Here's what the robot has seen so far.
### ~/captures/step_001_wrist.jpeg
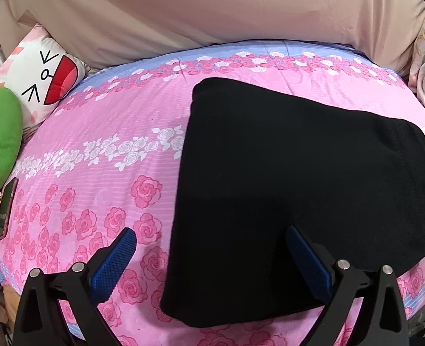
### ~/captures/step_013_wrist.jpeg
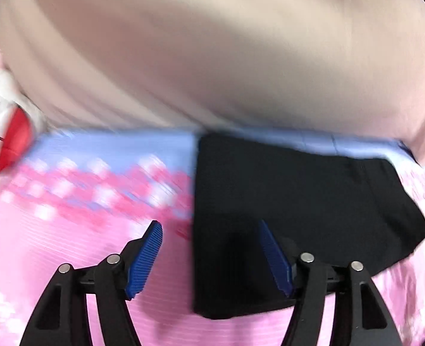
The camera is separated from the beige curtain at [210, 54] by 17.1 centimetres.
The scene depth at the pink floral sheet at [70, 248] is 18.8 centimetres.
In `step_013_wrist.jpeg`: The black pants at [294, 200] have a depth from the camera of 19.4 centimetres.
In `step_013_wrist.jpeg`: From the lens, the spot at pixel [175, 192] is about 26.4 centimetres away.
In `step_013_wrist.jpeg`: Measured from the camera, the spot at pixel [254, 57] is 16.9 centimetres away.
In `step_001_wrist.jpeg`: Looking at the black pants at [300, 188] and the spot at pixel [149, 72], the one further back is the spot at pixel [149, 72].
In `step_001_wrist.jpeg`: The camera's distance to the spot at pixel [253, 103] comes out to 17.6 centimetres.
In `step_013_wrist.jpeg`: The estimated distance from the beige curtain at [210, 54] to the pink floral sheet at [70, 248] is 31.3 centimetres.
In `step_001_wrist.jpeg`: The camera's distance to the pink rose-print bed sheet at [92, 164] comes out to 23.3 centimetres.
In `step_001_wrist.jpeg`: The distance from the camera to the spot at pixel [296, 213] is 12.1 centimetres.
